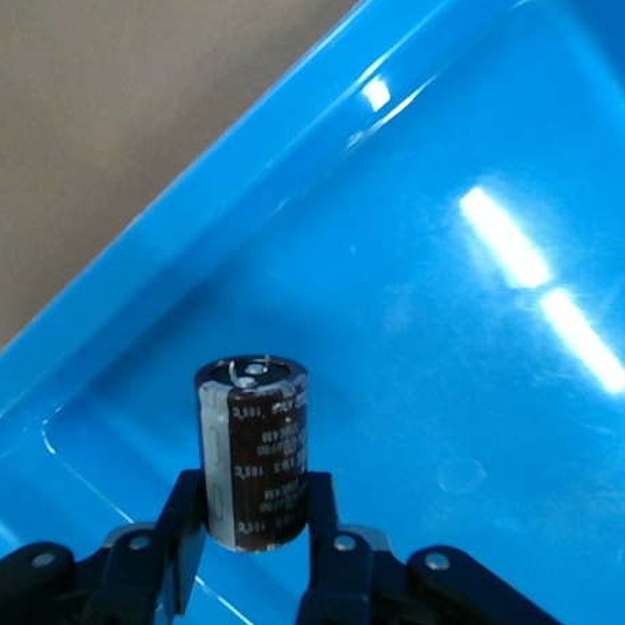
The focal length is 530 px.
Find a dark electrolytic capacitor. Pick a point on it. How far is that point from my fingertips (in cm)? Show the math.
Where the fingertips would meet: at (254, 521), depth ≈ 16.4 cm
Dark electrolytic capacitor: at (251, 396), depth ≈ 13.3 cm
Forward = object depth − fingertip depth = 13.3 − 16.4 = -3.1 cm
Right of the fingertips ≈ 0.1 cm
Down from the fingertips ≈ -4.3 cm
Distance = √(forward² + right² + down²) = √((-3.1)² + 0.1² + (-4.3)²) = 5.3 cm
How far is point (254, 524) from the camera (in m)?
0.14
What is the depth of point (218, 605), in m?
0.21
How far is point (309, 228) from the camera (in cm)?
16.1
